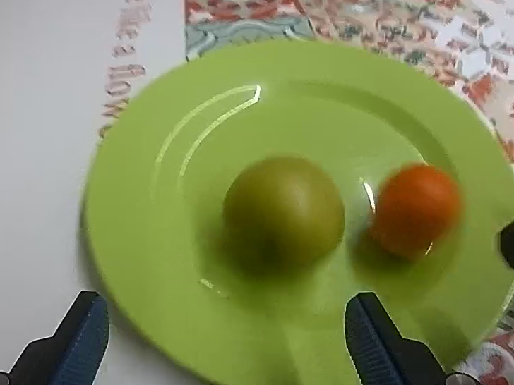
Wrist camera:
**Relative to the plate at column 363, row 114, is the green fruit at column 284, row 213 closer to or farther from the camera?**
closer

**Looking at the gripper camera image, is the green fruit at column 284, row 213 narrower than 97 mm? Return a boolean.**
true

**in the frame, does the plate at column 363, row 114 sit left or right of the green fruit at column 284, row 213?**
right

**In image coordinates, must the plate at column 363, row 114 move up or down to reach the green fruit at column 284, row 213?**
down

